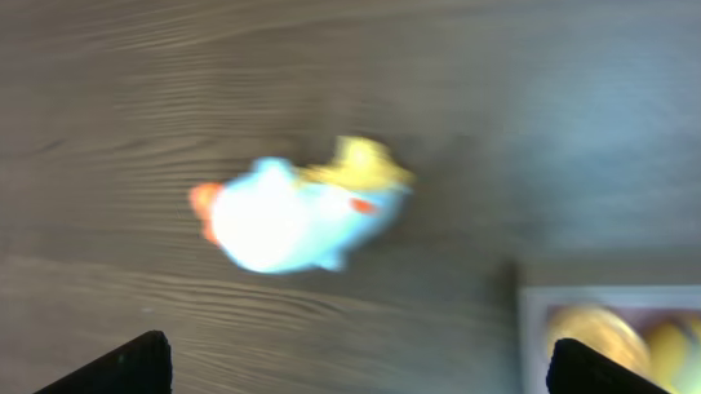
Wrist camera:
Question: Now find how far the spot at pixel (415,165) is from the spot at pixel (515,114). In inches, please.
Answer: 3.0 inches

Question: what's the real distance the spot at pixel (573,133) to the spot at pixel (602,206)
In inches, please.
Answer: 2.0 inches

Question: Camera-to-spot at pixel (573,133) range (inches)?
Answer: 10.5 inches

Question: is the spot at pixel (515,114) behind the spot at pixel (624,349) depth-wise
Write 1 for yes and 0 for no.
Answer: 1

